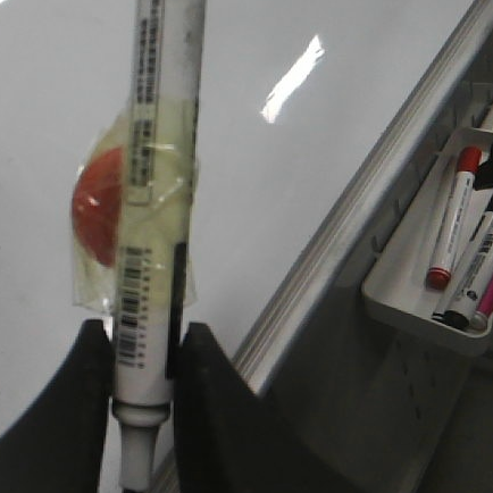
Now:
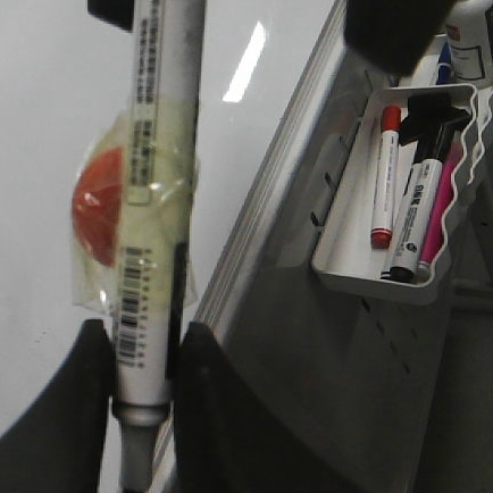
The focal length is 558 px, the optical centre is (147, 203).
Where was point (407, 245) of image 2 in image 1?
[467, 292]
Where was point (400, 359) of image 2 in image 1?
[414, 404]
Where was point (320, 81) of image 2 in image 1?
[428, 102]
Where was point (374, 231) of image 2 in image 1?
[432, 269]
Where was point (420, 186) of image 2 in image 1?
[492, 235]
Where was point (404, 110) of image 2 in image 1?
[485, 155]
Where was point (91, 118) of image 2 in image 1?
hidden
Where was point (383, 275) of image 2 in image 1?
[434, 316]
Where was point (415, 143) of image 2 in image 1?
[491, 190]
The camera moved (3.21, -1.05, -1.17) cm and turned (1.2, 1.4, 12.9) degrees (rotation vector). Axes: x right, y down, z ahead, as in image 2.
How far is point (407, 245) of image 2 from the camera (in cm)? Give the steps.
Same point in image 1: (467, 292)
Lens distortion: small
Corrected for the turn = (467, 292) rotated by (-1.2, -1.4, -12.9) degrees = (463, 231)
Shift in x = 463 - 407 = 56 px
Pixels from centre = 463 - 147 = 316 px
Depth = (focal length × move right - pixels from centre × move ahead) / shift = (558 × 3.21 - 316 × (-1.17)) / 56 = (1791.18 - (-369.72)) / 56 = 2160.9 / 56 = 38.6 cm
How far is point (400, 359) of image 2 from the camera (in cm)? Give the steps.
Same point in image 1: (414, 404)
Lens distortion: small
Corrected for the turn = (414, 404) rotated by (-1.2, -1.4, -12.9) degrees = (438, 352)
Shift in x = 438 - 400 = 38 px
Pixels from centre = 438 - 147 = 291 px
Depth = (focal length × move right - pixels from centre × move ahead) / shift = (558 × 3.21 - 291 × (-1.17)) / 38 = (1791.18 - (-340.47)) / 38 = 2131.65 / 38 = 56.1 cm
